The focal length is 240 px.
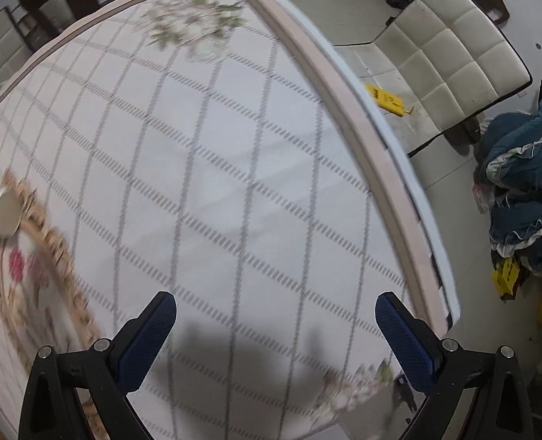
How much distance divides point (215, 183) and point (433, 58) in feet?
2.447

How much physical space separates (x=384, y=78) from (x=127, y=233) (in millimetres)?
783

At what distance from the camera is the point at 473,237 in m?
1.087

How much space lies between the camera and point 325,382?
19.4cm

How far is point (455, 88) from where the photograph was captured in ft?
1.505

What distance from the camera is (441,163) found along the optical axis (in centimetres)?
109.0

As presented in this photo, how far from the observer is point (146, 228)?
18.9 centimetres

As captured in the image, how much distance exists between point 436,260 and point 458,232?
4.027 ft

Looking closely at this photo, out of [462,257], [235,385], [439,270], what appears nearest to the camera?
[235,385]

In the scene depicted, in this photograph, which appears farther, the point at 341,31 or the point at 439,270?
the point at 341,31

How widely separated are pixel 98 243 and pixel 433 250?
0.349m

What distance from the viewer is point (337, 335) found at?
0.660 ft

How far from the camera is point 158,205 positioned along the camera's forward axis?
19.2 centimetres

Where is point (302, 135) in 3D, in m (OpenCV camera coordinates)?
(0.030, -0.081, 0.217)

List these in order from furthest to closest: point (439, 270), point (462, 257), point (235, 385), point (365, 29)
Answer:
1. point (365, 29)
2. point (462, 257)
3. point (439, 270)
4. point (235, 385)

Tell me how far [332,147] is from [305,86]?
0.075 meters

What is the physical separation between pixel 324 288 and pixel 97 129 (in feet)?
0.921

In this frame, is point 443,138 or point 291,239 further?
point 443,138

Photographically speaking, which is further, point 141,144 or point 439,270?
point 439,270

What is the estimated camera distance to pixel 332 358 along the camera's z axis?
0.198m

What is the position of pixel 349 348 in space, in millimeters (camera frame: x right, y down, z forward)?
(77, 127, 201)

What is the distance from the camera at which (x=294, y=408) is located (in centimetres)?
18.7

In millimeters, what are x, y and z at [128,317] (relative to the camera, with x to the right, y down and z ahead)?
(-132, 88, 177)
